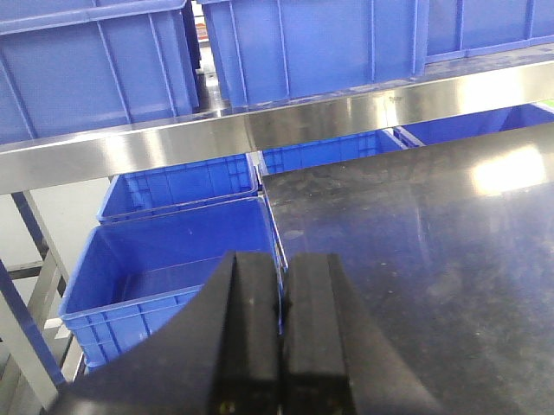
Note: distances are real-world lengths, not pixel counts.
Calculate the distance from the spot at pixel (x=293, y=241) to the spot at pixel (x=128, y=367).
Around 17 in, point to point.
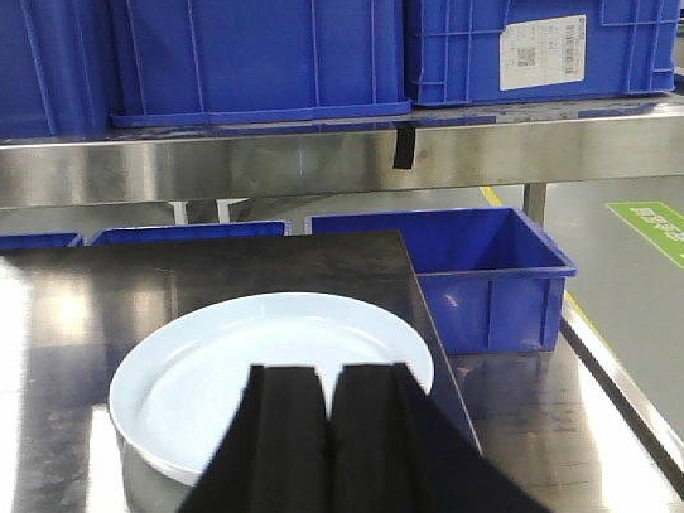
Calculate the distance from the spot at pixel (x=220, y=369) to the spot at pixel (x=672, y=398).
Around 59 in, point to point.
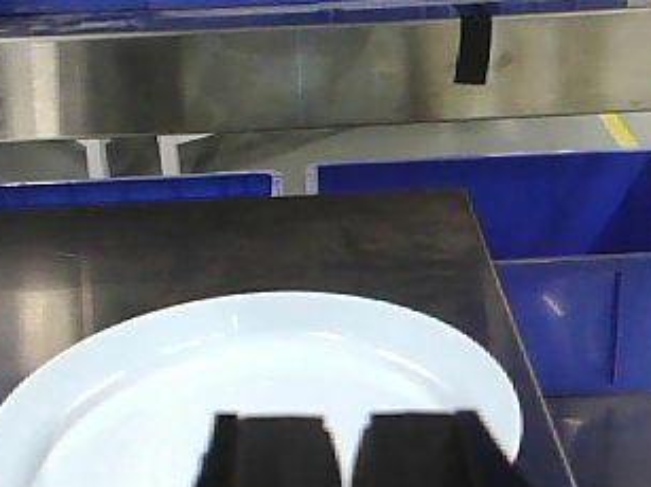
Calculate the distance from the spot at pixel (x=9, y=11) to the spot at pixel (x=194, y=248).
Around 11 in, point to point.
